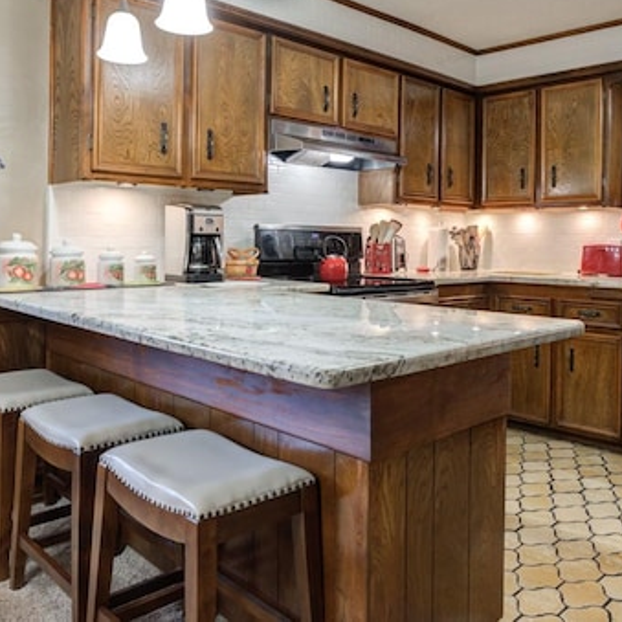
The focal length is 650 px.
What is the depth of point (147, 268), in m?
3.045
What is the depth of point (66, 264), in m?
2.813
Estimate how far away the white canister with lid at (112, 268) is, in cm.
293.0
